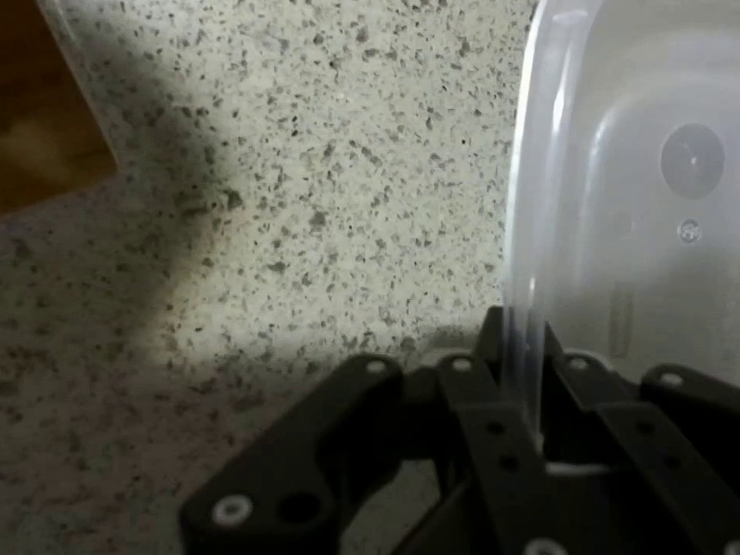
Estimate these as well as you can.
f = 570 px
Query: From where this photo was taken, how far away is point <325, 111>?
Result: The camera sees point <325, 111> at a depth of 26.8cm.
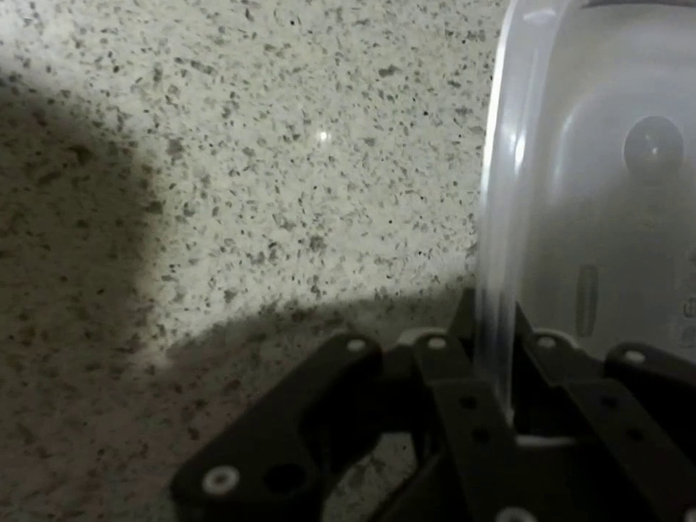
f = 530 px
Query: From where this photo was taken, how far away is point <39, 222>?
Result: The camera sees point <39, 222> at a depth of 25.3cm.
